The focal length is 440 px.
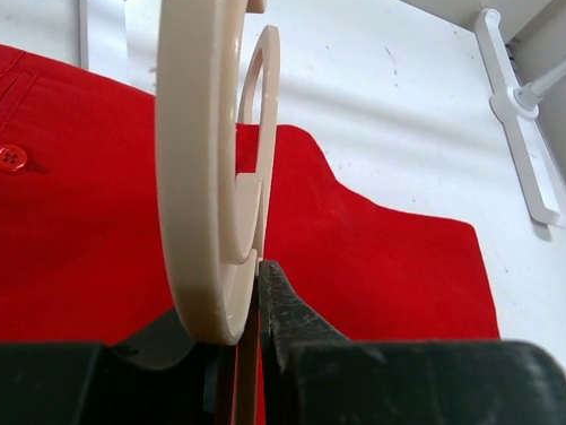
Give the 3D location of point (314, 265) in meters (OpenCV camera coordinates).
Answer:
(0.021, 0.036, 0.302)

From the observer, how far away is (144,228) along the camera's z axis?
0.840ft

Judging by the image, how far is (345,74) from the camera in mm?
474

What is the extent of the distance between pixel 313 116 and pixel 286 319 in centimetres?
34.8

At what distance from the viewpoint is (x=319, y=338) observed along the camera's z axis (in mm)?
81

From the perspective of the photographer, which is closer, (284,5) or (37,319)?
(37,319)

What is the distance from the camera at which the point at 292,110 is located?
41.0cm

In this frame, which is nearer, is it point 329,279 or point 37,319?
point 37,319

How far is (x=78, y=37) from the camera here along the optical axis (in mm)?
331

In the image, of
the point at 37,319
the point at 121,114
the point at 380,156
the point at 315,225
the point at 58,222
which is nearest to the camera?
the point at 37,319

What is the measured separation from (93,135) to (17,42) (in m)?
0.109

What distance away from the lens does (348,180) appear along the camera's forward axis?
40.3 centimetres

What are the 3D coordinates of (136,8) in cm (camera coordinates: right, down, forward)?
(-12.6, -17.4, 37.3)

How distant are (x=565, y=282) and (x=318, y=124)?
0.331m

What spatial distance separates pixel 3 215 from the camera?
8.73 inches

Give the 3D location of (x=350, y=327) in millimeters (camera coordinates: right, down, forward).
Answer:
(45, 76, 293)

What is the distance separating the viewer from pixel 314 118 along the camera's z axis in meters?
0.419

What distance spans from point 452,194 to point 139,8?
351mm

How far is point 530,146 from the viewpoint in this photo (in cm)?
55.8

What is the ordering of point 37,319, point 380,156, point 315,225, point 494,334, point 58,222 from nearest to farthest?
point 37,319
point 58,222
point 315,225
point 494,334
point 380,156

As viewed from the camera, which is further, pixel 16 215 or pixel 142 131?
pixel 142 131

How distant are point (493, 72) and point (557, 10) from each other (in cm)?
19.4

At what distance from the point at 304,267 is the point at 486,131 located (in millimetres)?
382
